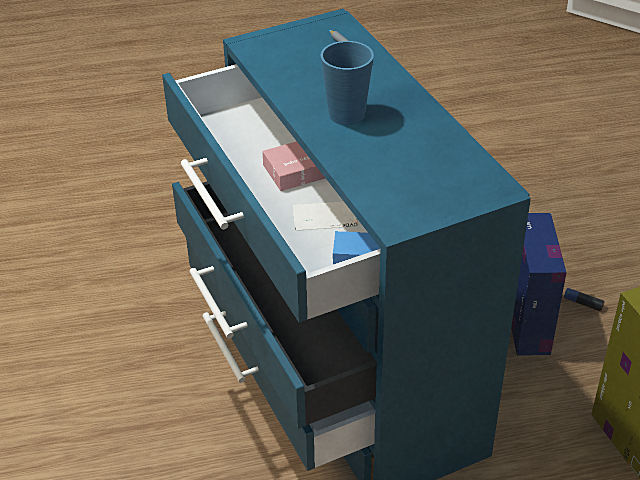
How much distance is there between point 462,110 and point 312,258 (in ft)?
3.60

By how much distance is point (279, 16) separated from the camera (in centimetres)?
274.7

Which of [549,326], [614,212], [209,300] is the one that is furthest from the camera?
[614,212]

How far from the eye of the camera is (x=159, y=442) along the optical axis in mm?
1745

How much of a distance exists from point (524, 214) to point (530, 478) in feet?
1.69

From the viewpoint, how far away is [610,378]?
66.22 inches

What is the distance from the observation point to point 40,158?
2.32 meters

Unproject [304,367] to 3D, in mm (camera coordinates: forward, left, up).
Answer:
(1562, 23, -185)

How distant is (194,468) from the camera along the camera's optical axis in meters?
1.71

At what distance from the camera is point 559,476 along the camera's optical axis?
1685 millimetres

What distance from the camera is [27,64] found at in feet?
8.51

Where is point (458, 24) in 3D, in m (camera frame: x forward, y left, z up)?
(2.705, -0.348, 0.542)

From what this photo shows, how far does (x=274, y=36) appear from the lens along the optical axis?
5.445 ft

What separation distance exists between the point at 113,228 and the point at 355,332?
83.3cm

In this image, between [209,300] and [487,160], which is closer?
[487,160]

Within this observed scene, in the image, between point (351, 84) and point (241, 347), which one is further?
point (241, 347)

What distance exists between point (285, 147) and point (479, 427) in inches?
20.46
